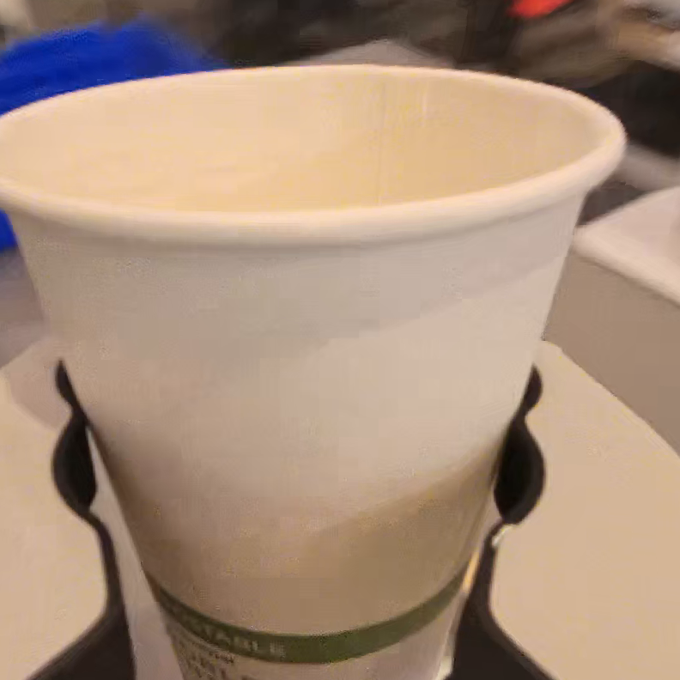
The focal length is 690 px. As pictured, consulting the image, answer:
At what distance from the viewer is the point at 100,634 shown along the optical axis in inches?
2.61

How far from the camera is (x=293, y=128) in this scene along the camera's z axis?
0.139 m

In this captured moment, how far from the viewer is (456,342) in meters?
0.080

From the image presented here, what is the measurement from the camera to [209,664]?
116 millimetres

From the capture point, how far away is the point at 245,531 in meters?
0.092

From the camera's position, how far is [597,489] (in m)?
0.091
